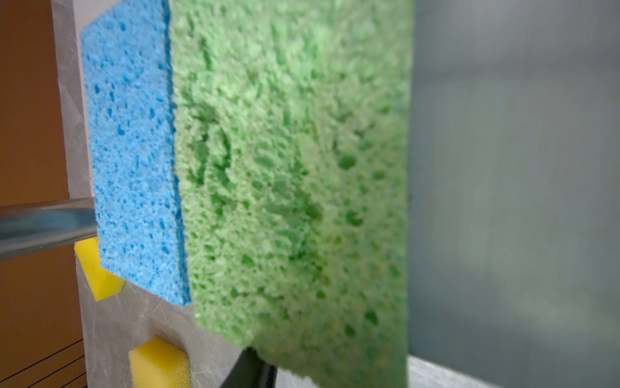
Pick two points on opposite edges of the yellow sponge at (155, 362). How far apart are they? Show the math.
Physical span ~ 6.8 cm
Edges: (129, 362), (189, 362)
Span in pixels = 189 - 129 = 60 px
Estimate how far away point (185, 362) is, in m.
0.230
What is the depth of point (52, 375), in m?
0.417
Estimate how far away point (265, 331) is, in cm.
6.1
